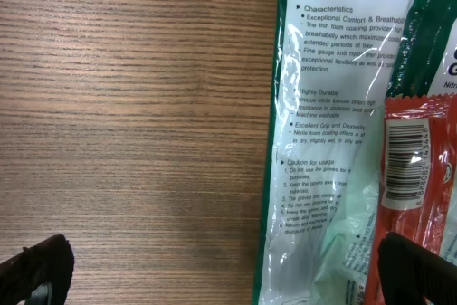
- Reading the image line by line, starting at the top like a page of text, which of the red pack or the package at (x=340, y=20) comes later?
- The red pack.
- In a left-right mirrored copy of the photo, which side of the package is the red pack on, right or left?
- Left.
- Using column numbers that increase to the right, is the column of the package the smaller number compared with the red pack?
- Yes.
- To crop the package out of the photo while keeping the red pack, which edge should you trim from: bottom or top?
- Top.
